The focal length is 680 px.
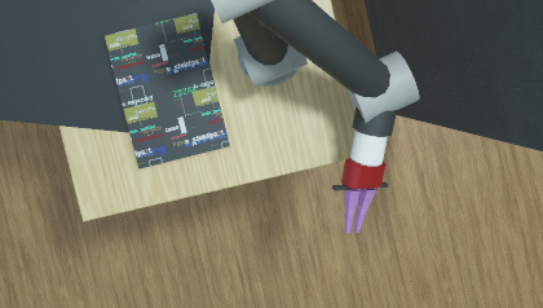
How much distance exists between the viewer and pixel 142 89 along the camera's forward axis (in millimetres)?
1194

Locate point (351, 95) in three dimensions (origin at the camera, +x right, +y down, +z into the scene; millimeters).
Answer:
(127, -94, 1081)

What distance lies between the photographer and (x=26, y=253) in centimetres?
212.8

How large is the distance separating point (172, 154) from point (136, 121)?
3.40 inches

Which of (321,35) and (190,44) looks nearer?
(321,35)

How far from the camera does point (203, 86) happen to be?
1194mm

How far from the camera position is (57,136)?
209.2cm

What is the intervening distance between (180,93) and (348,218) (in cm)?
36.2

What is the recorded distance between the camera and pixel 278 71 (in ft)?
3.508

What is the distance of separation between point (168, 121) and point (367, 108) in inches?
14.42

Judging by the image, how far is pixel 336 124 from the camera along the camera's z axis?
48.01 inches

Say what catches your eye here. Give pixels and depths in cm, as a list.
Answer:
- book (167, 91): 119.5 cm

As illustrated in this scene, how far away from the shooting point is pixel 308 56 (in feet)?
3.030

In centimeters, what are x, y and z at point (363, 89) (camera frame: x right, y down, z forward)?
(13.7, -9.5, 100.8)

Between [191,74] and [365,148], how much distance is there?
0.336 meters

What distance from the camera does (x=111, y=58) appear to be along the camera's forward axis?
1.188 m
